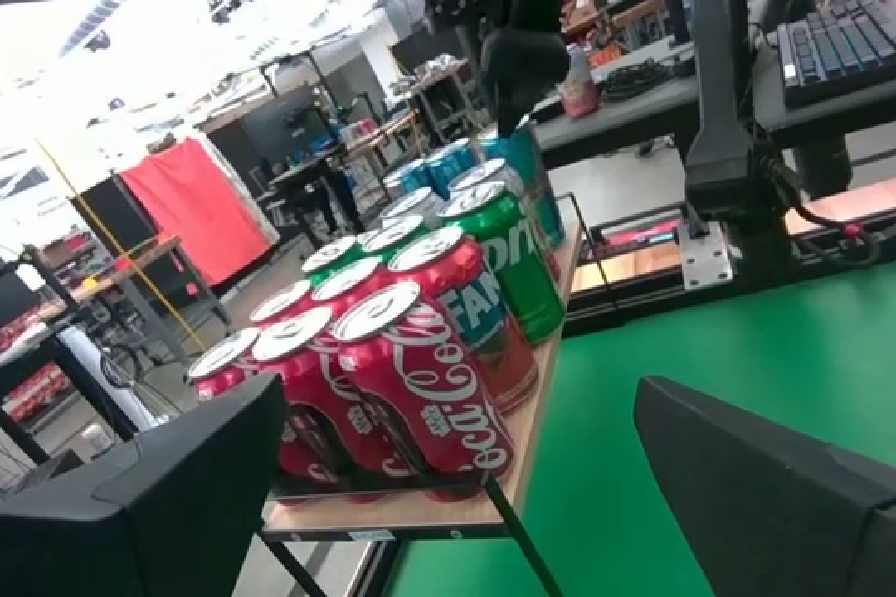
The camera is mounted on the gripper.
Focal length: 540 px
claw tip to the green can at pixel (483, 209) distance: 28.1 centimetres.
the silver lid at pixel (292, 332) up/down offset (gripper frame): Down 7.0 centimetres.
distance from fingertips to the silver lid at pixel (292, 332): 22.6 centimetres.
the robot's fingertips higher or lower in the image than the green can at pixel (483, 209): Lower.
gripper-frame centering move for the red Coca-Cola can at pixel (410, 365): Left 1.2 centimetres, then down 6.7 centimetres.
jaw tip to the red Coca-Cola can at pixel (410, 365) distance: 16.2 centimetres.
